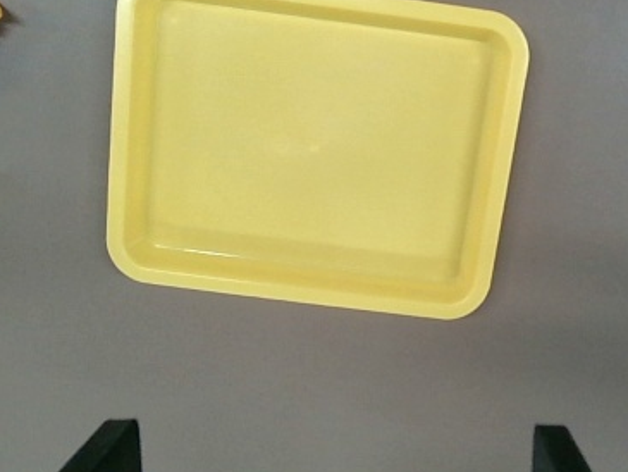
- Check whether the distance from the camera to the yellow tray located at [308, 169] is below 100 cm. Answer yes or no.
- yes
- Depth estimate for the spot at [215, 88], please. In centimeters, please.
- 57.7 cm
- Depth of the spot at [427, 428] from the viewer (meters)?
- 0.640 m
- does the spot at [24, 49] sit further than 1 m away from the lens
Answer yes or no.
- no
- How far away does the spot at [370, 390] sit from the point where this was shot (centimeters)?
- 63.5 cm
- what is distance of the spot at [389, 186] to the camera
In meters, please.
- 0.584 m
